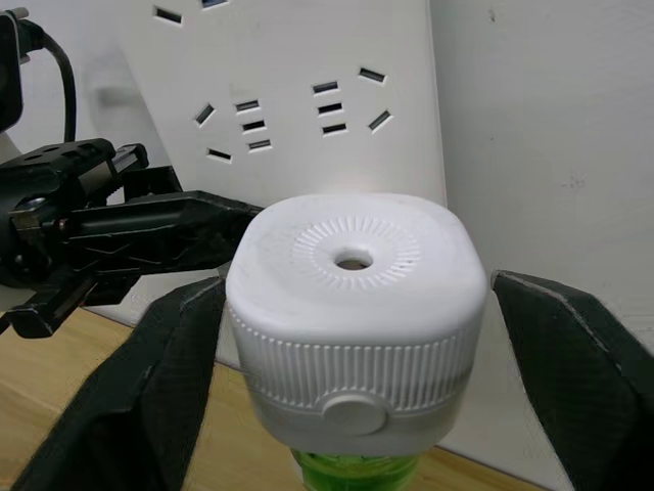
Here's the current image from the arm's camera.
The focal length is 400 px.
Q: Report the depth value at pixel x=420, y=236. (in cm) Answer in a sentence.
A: As far as I can tell, pixel x=420, y=236 is 9.4 centimeters from the camera.
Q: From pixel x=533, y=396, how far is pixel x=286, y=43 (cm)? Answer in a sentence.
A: The vector from pixel x=533, y=396 to pixel x=286, y=43 has a length of 10.3 centimeters.
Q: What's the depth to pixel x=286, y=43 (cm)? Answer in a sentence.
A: The camera is separated from pixel x=286, y=43 by 10.6 centimeters.
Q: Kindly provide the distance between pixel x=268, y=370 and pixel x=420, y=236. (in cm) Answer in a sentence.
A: The distance from pixel x=268, y=370 to pixel x=420, y=236 is 4.6 centimeters.
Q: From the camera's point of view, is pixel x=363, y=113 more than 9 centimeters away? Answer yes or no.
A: yes
